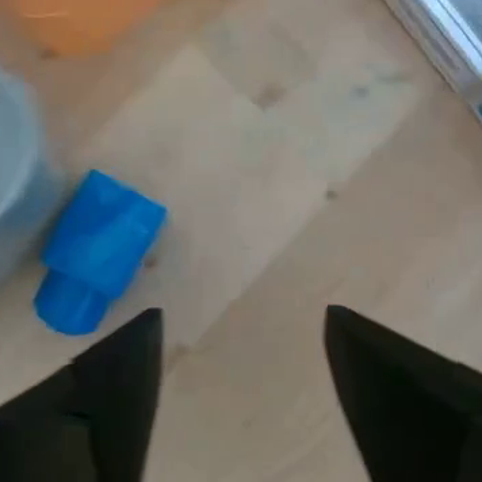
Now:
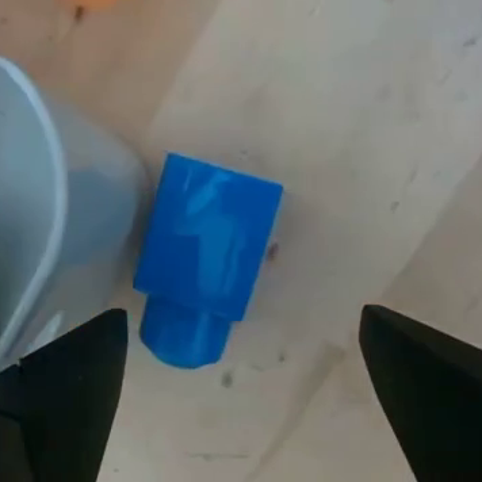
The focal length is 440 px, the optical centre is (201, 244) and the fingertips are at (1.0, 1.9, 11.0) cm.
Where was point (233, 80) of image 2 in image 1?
[151, 133]
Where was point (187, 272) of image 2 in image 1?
[86, 255]
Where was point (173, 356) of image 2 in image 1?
[59, 320]
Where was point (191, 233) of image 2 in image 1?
[97, 226]
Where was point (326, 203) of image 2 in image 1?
[196, 235]
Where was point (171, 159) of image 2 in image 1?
[92, 173]
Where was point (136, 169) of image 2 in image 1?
[63, 177]
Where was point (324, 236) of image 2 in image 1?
[191, 258]
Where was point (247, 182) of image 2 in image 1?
[143, 201]
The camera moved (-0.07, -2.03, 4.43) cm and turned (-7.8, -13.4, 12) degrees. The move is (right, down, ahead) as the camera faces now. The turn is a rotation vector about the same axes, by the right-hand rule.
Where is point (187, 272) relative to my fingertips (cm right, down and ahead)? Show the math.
Match in image 1: (86, 255)
Lens distortion: small
Corrected for the turn = (86, 255) rotated by (7.8, 13.4, -12) degrees = (189, 208)
Parallax in y = 208 - 272 = -64 px
Pixels from centre = 208 - 244 = -36 px
Depth = (focal length * move down - pixels from centre * move ahead) / parallax = (440 * (-2.03) - (-36) * 4.43) / (-64) = (-893.2 - (-159.48)) / (-64) = -733.72 / (-64) = 11.5 cm
Right of the camera = (x - centre x) * depth / focal length = (187 - 201) * 11.5 / 440 = -0.4 cm
Down from the camera = (y - centre y) * depth / focal length = (272 - 244) * 11.5 / 440 = 0.7 cm
Offset = (right, down, depth) - fingertips = (-0.4, 0.7, 11.5) - (1.0, 1.9, 11.0) = (-1.4, -1.2, 0.5) cm
If I closed now, would that point be between the fingertips? maybe
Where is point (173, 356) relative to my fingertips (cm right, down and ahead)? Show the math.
Match in image 1: (59, 320)
Lens distortion: small
Corrected for the turn = (59, 320) rotated by (7.8, 13.4, -12) degrees = (179, 273)
Parallax in y = 273 - 356 = -83 px
Pixels from centre = 273 - 244 = 29 px
Depth = (focal length * move down - pixels from centre * move ahead) / parallax = (440 * (-2.03) - 29 * 4.43) / (-83) = (-893.2 - 128.47) / (-83) = -1021.67 / (-83) = 12.3 cm
Right of the camera = (x - centre x) * depth / focal length = (173 - 201) * 12.3 / 440 = -0.8 cm
Down from the camera = (y - centre y) * depth / focal length = (356 - 244) * 12.3 / 440 = 3.1 cm
Offset = (right, down, depth) - fingertips = (-0.8, 3.1, 12.3) - (1.0, 1.9, 11.0) = (-1.8, 1.2, 1.3) cm
If I closed now, would that point be between the fingertips? maybe
